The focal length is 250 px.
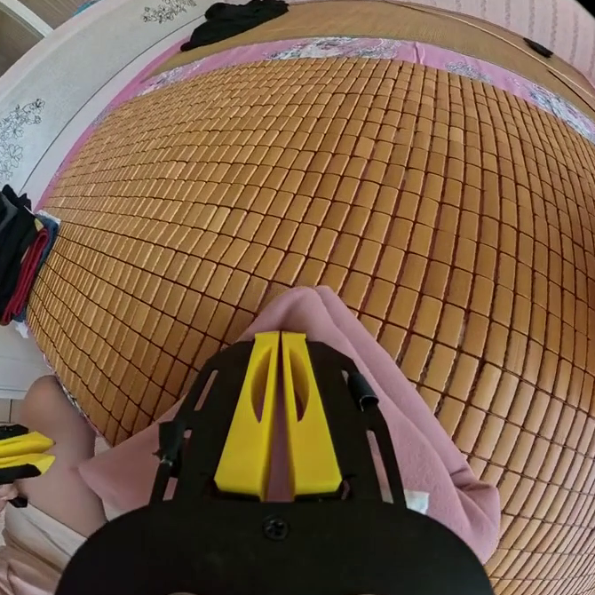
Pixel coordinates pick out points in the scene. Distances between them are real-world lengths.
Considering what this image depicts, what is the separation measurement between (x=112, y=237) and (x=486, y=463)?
607 millimetres

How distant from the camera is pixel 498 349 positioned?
0.631 ft

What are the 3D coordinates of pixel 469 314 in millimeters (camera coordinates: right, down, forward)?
(166, 11, 210)

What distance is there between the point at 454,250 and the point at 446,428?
6.85 inches

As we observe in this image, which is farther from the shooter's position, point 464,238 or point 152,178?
point 152,178

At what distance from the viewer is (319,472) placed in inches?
2.19

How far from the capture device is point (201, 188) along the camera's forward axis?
34.4 cm

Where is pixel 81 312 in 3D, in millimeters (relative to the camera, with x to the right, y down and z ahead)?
(-367, 12, 327)

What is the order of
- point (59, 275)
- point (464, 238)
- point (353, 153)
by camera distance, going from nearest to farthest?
point (464, 238) → point (353, 153) → point (59, 275)

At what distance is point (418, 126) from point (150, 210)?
43.3 cm

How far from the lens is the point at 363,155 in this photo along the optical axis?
29.9 cm

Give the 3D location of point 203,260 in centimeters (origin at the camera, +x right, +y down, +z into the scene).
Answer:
(-11.2, -4.6, 28.7)

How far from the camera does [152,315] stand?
28.0cm

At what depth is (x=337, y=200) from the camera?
0.282m

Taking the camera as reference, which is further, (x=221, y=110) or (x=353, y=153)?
(x=221, y=110)

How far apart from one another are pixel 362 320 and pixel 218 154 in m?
0.344

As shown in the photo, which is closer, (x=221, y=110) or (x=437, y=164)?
(x=437, y=164)

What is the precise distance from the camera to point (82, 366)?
0.288 m

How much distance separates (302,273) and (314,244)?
36 mm

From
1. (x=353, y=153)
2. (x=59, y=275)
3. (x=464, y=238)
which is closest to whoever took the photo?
(x=464, y=238)

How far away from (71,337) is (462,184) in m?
0.624

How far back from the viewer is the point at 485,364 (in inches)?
7.53

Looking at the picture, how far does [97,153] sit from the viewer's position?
0.562 meters
